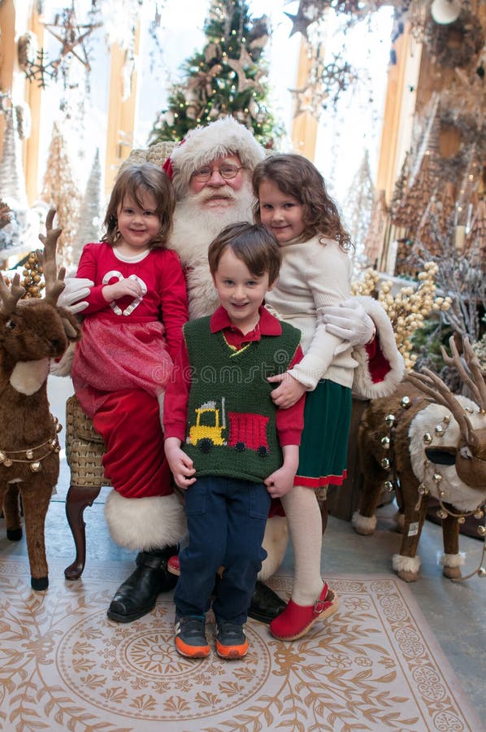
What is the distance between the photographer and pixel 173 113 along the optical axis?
4.30 m

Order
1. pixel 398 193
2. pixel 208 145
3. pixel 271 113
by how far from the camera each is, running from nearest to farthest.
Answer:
pixel 208 145 < pixel 271 113 < pixel 398 193

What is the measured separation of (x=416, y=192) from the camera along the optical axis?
18.3ft

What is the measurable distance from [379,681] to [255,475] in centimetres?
69

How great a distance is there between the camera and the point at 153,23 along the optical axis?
464cm

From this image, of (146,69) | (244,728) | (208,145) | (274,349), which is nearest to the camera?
(244,728)

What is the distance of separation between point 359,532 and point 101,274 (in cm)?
160

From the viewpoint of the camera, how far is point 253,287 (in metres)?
1.74

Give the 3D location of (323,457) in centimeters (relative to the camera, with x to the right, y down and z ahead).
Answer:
(25, 29, 191)

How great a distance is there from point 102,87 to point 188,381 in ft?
22.1

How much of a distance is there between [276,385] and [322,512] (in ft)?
1.97

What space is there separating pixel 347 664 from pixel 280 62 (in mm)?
7276

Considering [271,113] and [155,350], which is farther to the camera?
[271,113]

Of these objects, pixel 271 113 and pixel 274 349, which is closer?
pixel 274 349

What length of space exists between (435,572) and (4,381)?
1785mm

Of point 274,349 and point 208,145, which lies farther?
point 208,145

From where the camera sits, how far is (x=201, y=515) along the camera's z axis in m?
1.72

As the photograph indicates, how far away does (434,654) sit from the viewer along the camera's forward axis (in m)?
1.88

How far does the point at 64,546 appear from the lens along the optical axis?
238 centimetres

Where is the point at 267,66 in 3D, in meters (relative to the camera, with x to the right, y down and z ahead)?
(0.18, -2.14, 4.32)

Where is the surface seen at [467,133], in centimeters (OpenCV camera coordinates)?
(217, -224, 584)

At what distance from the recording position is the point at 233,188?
2295mm

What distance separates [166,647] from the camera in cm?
182
